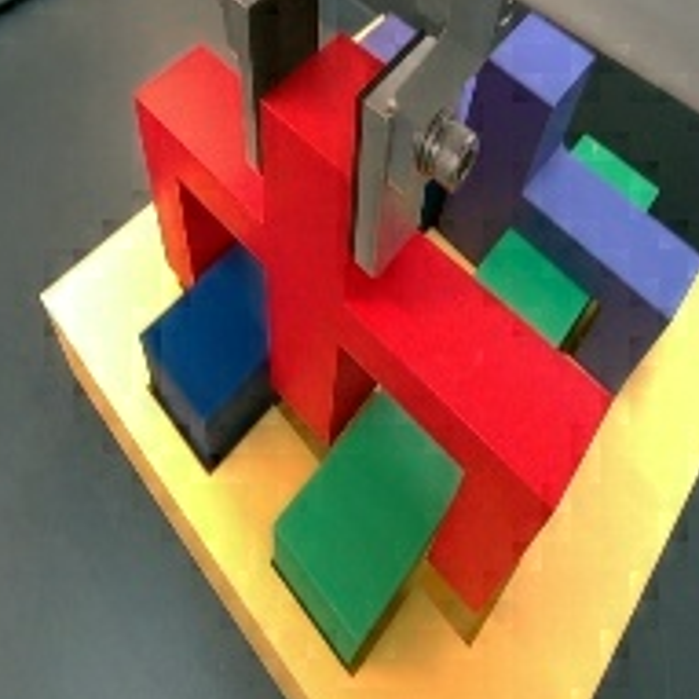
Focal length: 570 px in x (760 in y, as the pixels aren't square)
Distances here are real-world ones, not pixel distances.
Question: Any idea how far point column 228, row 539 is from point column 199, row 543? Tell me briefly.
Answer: approx 1.5 cm

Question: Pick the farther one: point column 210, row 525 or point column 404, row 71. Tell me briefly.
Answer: The farther one is point column 210, row 525.

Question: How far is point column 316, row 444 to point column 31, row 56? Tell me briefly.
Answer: Straight line: 30.4 cm.

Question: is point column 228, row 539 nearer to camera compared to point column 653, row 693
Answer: Yes.

